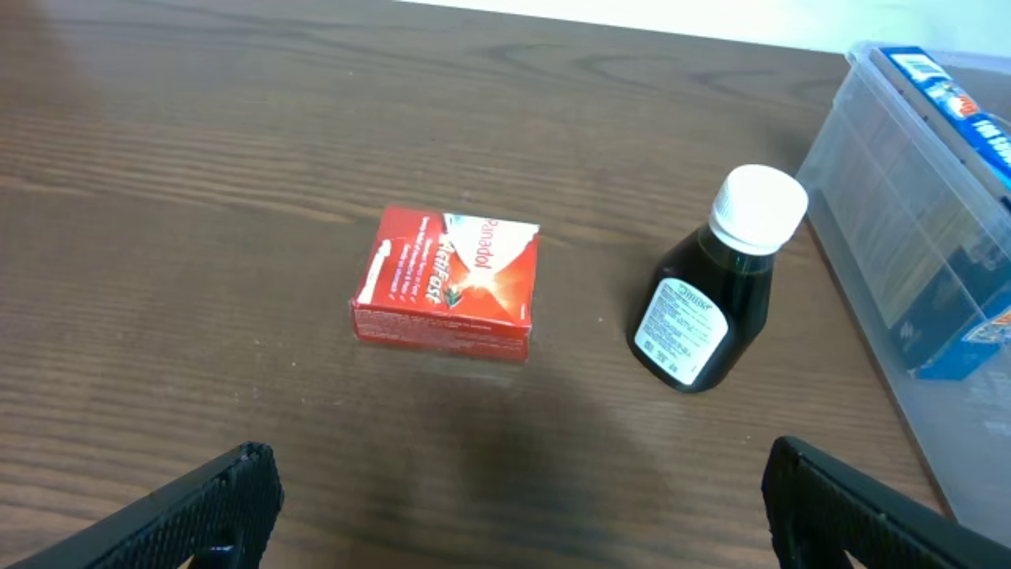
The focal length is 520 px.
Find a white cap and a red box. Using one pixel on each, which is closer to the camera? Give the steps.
White cap: pixel (760, 206), depth ~ 18.3 cm
Red box: pixel (444, 297), depth ~ 24.3 cm
Compare the depths: 18.3 < 24.3
Closer: white cap
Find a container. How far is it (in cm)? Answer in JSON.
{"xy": [907, 212], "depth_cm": 28.1}
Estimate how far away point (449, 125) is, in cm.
39.4
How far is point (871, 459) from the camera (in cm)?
24.0
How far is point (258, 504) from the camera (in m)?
0.095
